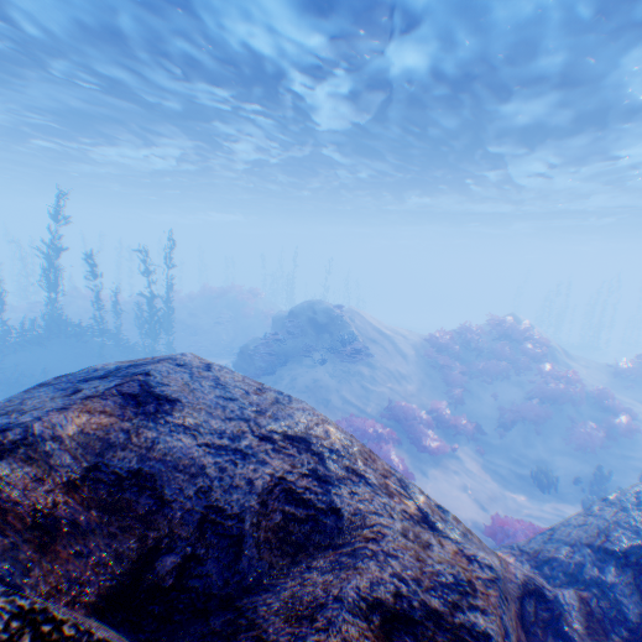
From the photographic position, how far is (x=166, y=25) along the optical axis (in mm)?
12122

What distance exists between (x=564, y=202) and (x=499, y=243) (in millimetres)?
34053

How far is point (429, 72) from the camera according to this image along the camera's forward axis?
13248 millimetres

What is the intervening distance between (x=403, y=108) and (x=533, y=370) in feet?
42.7

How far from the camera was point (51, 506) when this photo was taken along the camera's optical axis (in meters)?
1.93

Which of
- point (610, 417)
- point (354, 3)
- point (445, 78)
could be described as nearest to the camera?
point (354, 3)

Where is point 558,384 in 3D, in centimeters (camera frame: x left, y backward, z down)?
(-1062, -1710, 287)

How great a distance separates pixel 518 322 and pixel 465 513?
13.5 metres

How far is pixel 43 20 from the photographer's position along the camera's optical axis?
41.0 ft

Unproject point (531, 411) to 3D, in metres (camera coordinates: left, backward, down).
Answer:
(-9.00, -16.31, 3.90)

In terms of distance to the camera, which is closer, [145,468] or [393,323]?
[145,468]

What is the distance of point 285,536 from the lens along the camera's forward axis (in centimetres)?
234

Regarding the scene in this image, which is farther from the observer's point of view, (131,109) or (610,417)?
(131,109)

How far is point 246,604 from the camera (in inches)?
79.5

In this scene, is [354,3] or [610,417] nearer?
[354,3]

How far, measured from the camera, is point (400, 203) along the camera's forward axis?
3623 cm

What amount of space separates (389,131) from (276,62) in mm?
6950

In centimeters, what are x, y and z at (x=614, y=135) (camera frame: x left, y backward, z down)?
(-1236, -1683, -772)

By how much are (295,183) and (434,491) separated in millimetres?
25984

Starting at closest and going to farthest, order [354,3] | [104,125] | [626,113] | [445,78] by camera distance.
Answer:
[354,3] → [445,78] → [626,113] → [104,125]

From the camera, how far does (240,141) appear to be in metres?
22.3

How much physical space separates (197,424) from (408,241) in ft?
242

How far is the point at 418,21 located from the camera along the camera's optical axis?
10798 mm
